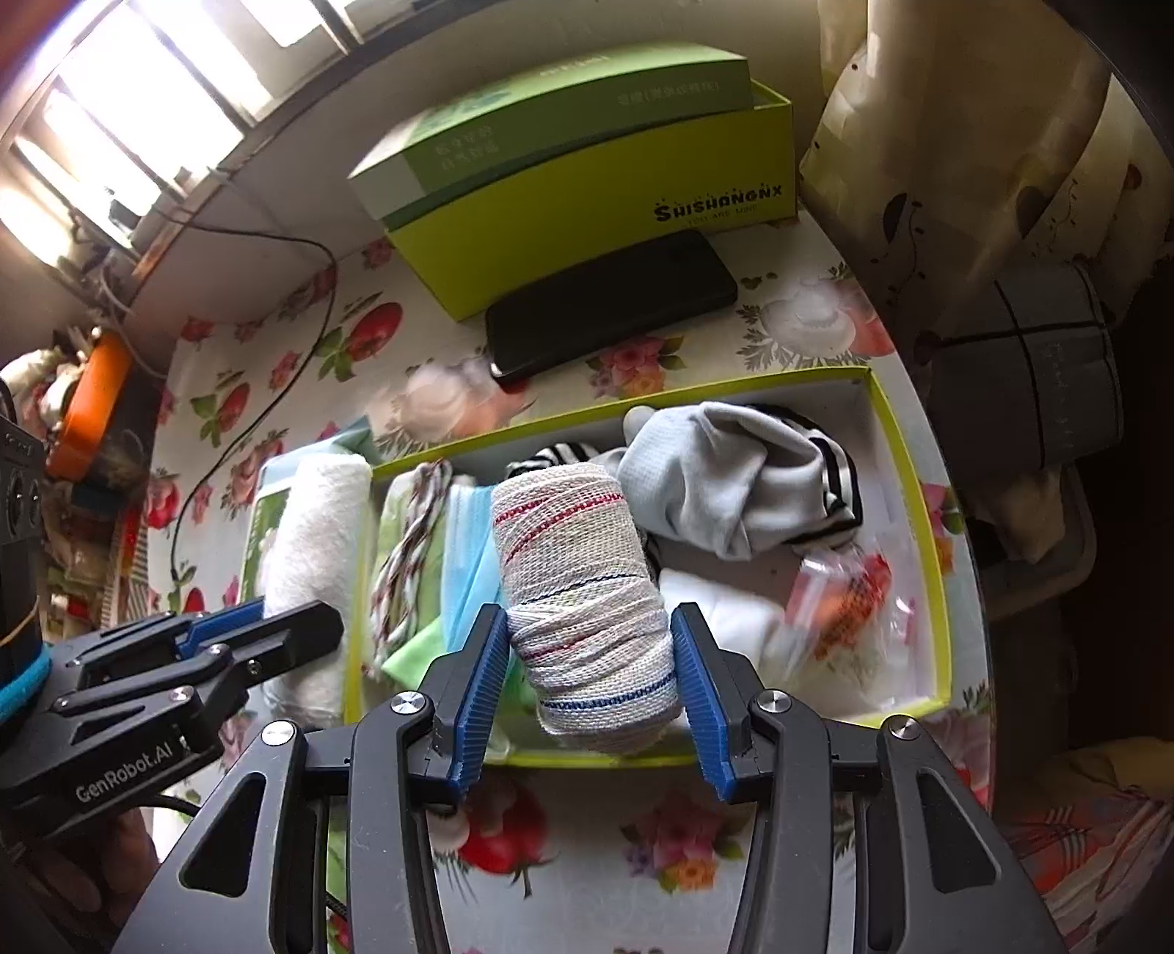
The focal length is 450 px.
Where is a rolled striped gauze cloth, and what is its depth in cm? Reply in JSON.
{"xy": [580, 588], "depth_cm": 11.1}
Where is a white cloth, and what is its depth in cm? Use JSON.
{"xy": [734, 624], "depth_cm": 14.6}
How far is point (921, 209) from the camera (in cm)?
21.6
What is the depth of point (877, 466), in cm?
18.1
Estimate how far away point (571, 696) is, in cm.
10.4
